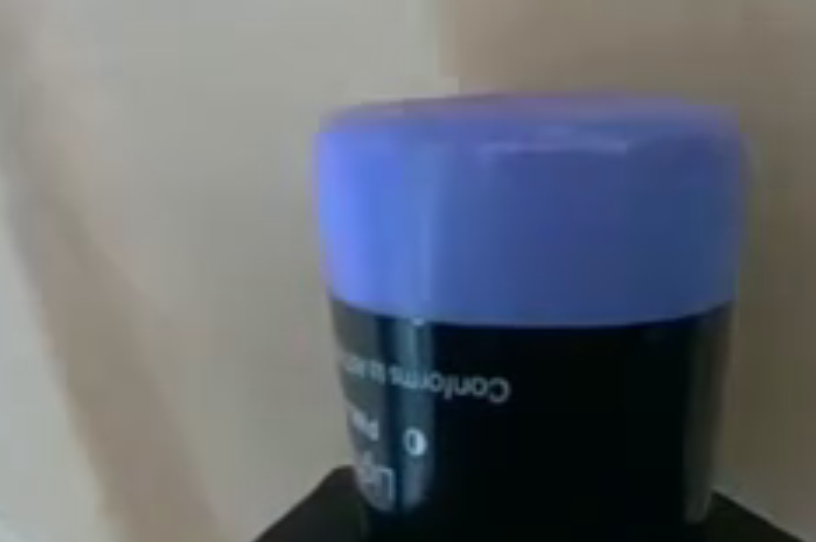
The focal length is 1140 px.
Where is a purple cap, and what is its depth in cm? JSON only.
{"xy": [523, 211], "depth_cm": 7.6}
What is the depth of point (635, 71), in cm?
10.3
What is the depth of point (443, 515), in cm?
8.2
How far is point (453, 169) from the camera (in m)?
0.076
